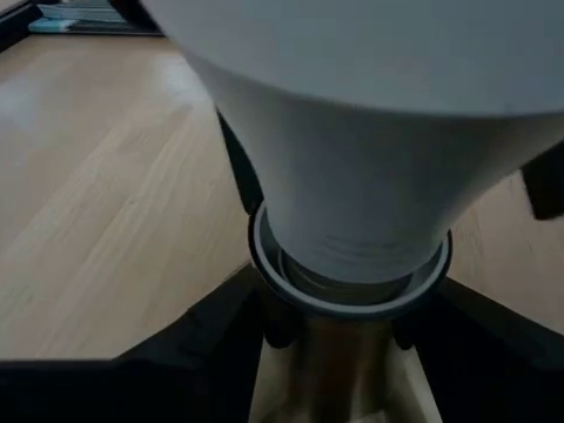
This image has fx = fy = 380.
Judging by depth only, is pixel <358, 401> nearer to the viewer than pixel <201, 316>?
A. Yes B. No
=> B. No
Judging by depth only, is pixel <522, 290> nearer to the viewer than pixel <145, 199>?
A. No B. Yes
=> B. Yes
Judging by depth only, is pixel <321, 281> nearer to the viewer than pixel <436, 34>?
A. No B. Yes
=> A. No
How far is pixel <95, 193> from me, looking through this camera?
A. 343 mm B. 211 mm
=> B. 211 mm
